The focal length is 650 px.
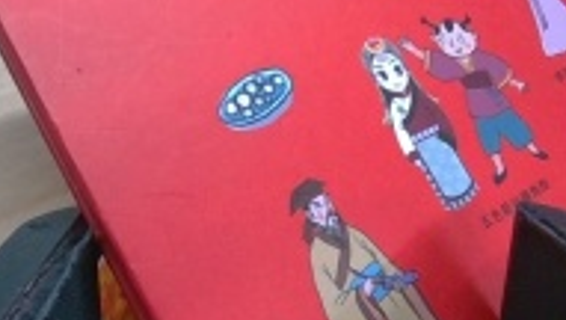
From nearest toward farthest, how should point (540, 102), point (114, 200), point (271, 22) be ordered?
point (114, 200) < point (271, 22) < point (540, 102)

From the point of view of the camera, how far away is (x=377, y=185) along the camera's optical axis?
10.1 cm

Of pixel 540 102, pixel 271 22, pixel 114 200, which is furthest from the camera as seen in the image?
pixel 540 102

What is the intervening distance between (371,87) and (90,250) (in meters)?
0.053

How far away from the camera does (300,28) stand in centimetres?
10.8

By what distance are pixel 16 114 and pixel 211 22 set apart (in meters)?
0.080

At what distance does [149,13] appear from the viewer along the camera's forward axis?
9.7 centimetres

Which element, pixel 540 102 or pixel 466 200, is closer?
pixel 466 200

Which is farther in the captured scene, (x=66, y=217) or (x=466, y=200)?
(x=466, y=200)

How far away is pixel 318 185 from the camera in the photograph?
97 millimetres

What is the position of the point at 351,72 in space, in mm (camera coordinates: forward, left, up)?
(109, -11, 14)

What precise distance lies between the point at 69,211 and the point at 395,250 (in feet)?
0.158

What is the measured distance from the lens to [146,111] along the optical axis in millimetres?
90

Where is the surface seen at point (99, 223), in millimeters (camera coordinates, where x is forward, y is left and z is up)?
(82, 24, -8)

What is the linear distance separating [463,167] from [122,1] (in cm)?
6.2

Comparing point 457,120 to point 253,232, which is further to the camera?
point 457,120

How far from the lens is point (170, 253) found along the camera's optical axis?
84mm

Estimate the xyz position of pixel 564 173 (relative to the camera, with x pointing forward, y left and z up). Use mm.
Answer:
(122, -51, -3)

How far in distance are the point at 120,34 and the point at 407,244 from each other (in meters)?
0.053

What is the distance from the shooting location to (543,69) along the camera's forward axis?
137 millimetres

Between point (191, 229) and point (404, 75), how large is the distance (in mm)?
50

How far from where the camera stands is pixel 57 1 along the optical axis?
0.301 feet

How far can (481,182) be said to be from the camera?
0.112 metres
